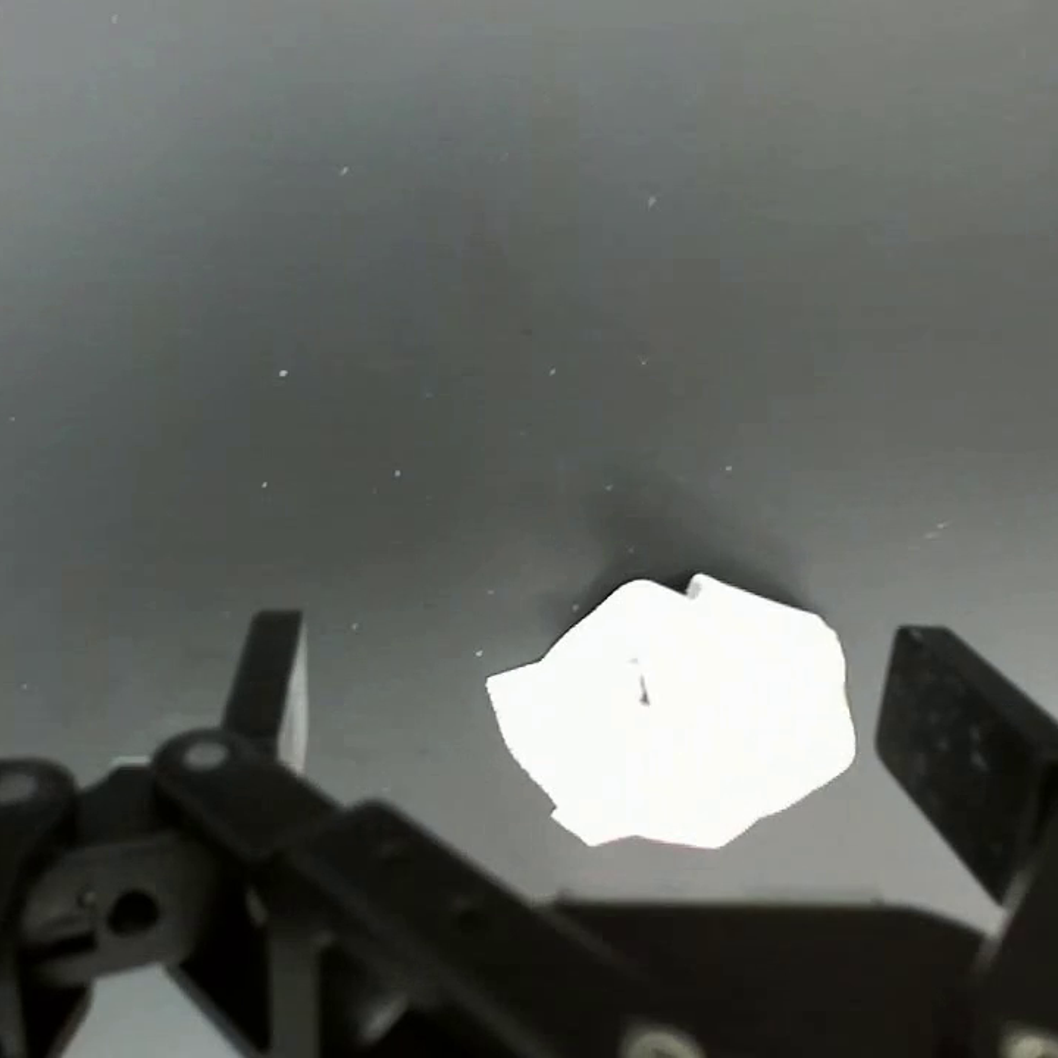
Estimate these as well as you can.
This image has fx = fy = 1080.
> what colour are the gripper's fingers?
they're mostly black.
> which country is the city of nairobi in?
nairobi is in kenya.
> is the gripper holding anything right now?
no, nothing
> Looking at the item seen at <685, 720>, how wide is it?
146 millimeters
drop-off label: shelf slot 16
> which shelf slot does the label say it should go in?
slot 16
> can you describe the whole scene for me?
an open gripper is over a plain grey surface dotted with small pale specks. a bright white, crumpled-looking thing with an uneven outline lies between its fingers, casting a soft shadow.
